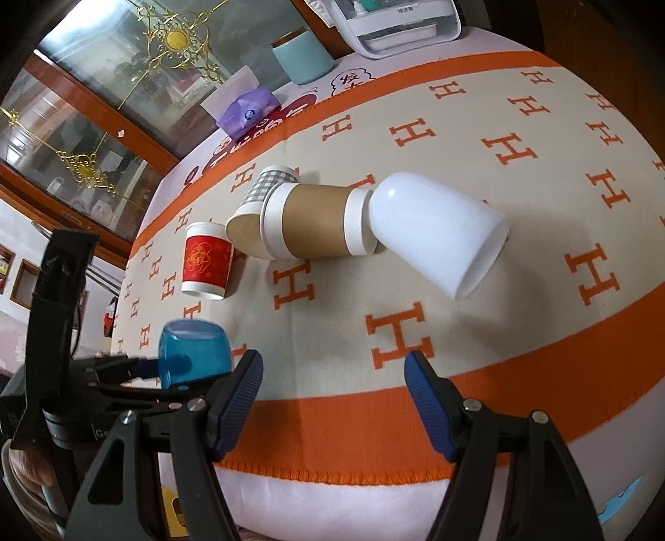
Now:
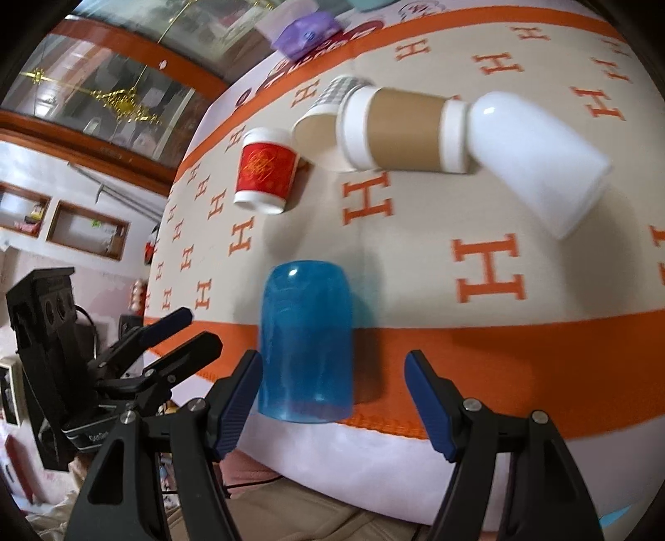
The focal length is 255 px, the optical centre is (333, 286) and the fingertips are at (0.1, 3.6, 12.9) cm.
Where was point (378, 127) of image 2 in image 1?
[293, 225]
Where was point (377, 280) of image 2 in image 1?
[305, 357]
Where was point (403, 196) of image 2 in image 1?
[322, 280]
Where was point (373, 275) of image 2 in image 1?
[301, 352]
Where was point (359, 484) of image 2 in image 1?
[322, 531]
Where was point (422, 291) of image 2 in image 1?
[342, 364]
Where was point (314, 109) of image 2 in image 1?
[242, 208]
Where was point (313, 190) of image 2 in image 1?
[248, 278]
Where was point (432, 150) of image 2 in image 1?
[340, 239]
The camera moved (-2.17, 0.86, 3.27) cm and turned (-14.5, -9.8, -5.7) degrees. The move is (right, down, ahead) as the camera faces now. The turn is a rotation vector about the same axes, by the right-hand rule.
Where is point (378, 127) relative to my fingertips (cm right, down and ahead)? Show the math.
In image 1: (293, 225)
Lens distortion: too large to triangulate
Depth ≈ 13.8 cm
Right of the camera ≈ 2.9 cm
Down from the camera ≈ -10.1 cm
Offset = (right, down, depth) - fingertips = (2.9, -10.1, 13.8) - (0.1, 3.6, 12.9) = (2.8, -13.7, 0.9) cm
Between the fingers? no
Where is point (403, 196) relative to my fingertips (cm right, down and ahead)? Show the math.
In image 1: (322, 280)
Lens distortion: too large to triangulate
Depth ≈ 18.0 cm
Right of the camera ≈ 5.3 cm
Down from the camera ≈ -6.8 cm
Offset = (right, down, depth) - fingertips = (5.3, -6.8, 18.0) - (0.1, 3.6, 12.9) = (5.2, -10.4, 5.1) cm
Between the fingers? no
